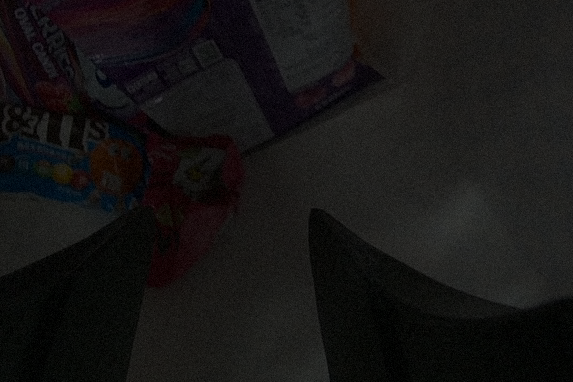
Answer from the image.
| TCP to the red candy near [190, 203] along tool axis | 4.3cm. |
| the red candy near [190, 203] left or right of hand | Left. |
